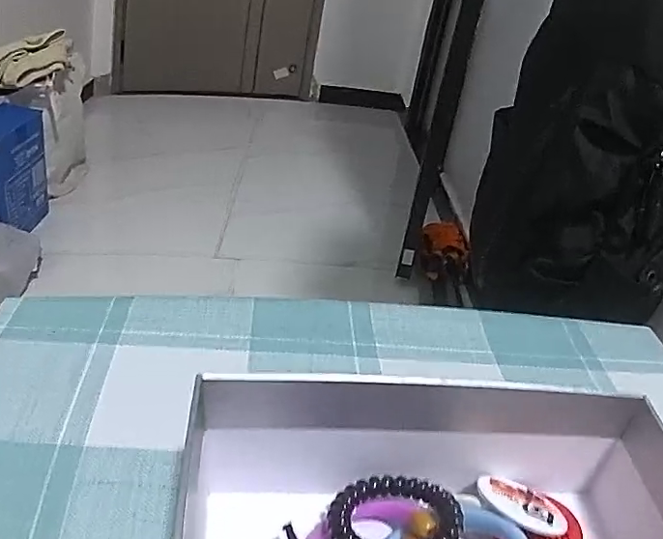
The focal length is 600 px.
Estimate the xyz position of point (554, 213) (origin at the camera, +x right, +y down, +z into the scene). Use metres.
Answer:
(0.207, -0.061, 0.542)

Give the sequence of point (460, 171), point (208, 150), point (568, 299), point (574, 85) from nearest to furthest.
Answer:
1. point (574, 85)
2. point (568, 299)
3. point (460, 171)
4. point (208, 150)

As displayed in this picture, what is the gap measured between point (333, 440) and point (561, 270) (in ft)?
1.324

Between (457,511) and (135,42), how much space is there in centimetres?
253.5

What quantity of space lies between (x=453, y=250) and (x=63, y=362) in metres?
1.012

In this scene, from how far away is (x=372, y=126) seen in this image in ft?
7.454

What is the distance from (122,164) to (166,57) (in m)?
0.904

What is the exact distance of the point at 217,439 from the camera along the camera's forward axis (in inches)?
8.48

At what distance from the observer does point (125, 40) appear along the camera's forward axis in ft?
7.570

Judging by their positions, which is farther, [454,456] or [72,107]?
[72,107]

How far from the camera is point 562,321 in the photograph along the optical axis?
38.6 centimetres

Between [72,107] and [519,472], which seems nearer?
[519,472]

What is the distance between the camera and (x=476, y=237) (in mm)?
697

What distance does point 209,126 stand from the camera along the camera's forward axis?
6.764 ft

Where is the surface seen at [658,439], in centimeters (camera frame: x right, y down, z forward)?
(13.1, 6.2, 20.6)

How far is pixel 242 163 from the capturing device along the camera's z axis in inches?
69.32

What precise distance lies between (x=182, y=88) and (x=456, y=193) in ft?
4.893

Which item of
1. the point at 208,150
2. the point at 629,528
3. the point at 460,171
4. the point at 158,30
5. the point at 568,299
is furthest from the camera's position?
the point at 158,30

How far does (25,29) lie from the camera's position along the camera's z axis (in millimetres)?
1621

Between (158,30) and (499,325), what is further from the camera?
(158,30)

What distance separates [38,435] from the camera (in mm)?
246

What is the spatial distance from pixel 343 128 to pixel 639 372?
1.945m

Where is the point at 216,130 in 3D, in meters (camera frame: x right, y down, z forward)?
(-0.396, -0.496, 2.022)
